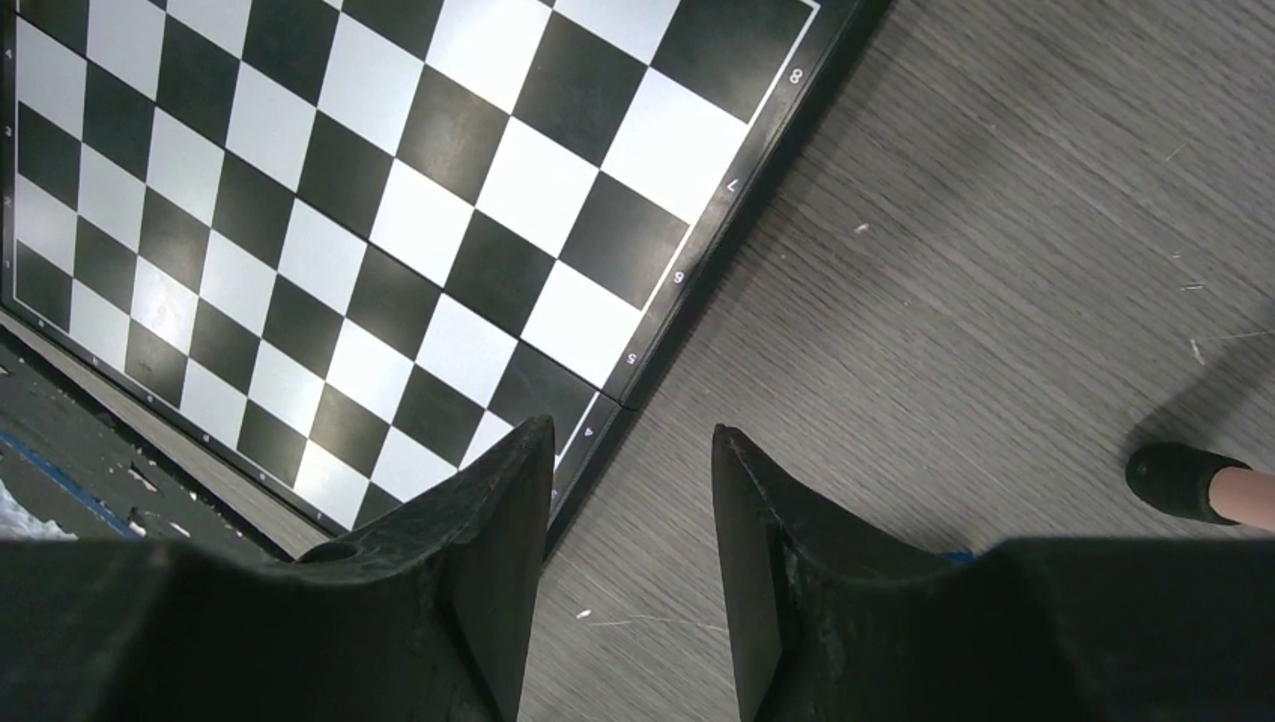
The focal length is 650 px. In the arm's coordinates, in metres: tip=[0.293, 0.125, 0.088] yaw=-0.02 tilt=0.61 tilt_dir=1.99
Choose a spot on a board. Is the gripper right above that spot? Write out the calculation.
Board: at (373, 209)
Where the gripper would land: (698, 340)
Gap right in the picture ≈ -0.110 m
Gap up in the picture ≈ 0.041 m
Picture right, in the arm's axes = (cos(yaw), sin(yaw)) = (cos(-0.02), sin(-0.02)) = (1.000, -0.020)
Picture up, in the arm's axes = (-sin(yaw), cos(yaw)) = (0.020, 1.000)
Move = gap right * picture right + gap up * picture up = -0.110 * (1.000, -0.020) + 0.041 * (0.020, 1.000) = (-0.109, 0.043) m
Target = tip + move = (0.293, 0.125) + (-0.109, 0.043) = (0.184, 0.168) m
Length of the move = sqrt((-0.109)^2 + 0.043^2) = 0.117 m
Lined up (within 0.02 m)? 0.117 >= 0.02, so no
